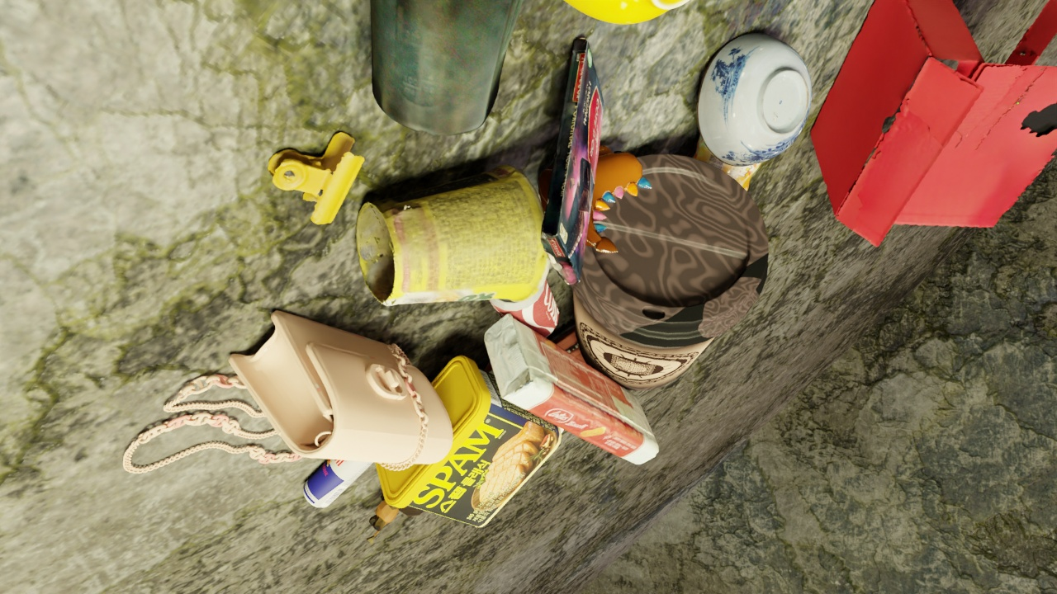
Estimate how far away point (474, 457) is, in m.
0.645
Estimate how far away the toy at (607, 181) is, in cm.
59.6
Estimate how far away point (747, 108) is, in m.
0.623
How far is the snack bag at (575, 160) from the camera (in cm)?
52.0
